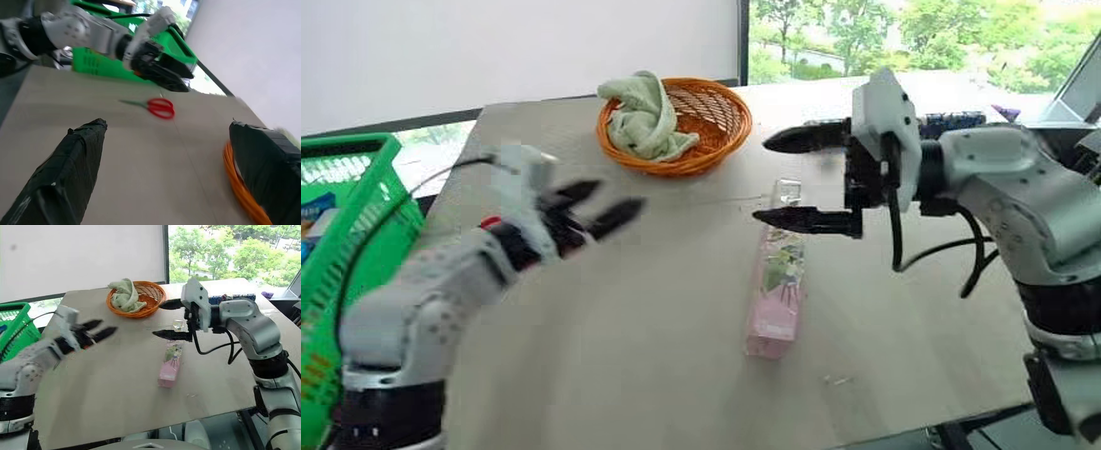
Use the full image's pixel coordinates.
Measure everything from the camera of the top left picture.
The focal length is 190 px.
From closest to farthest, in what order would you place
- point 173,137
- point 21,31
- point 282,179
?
point 282,179 < point 21,31 < point 173,137

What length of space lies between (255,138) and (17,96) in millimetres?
440

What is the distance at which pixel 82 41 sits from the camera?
0.315 metres

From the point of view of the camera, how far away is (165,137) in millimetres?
413

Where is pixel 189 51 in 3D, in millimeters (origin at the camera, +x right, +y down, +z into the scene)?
(127, -190, 579)

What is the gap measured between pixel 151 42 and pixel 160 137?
0.200 meters

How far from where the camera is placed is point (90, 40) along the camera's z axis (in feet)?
1.050

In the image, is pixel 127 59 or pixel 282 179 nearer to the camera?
pixel 282 179

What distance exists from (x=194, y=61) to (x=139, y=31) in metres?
0.285

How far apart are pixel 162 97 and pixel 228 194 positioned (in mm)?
289

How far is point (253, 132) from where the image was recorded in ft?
0.264

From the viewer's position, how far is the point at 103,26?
309 mm

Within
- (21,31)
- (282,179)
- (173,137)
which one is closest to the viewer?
(282,179)

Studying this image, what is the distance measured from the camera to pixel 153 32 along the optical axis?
0.317m

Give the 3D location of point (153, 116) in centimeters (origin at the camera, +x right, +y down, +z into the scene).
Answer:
(1.1, 1.0, 45.4)

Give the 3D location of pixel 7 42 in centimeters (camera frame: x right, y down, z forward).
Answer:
(-22.9, -11.4, 29.8)

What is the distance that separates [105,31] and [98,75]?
0.214 metres

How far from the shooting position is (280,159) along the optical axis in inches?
2.50

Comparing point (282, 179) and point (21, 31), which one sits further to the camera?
point (21, 31)

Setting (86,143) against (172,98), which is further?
(172,98)

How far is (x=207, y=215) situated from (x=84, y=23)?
37.6 centimetres

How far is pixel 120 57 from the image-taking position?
0.333 meters

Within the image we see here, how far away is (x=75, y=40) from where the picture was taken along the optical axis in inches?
12.27
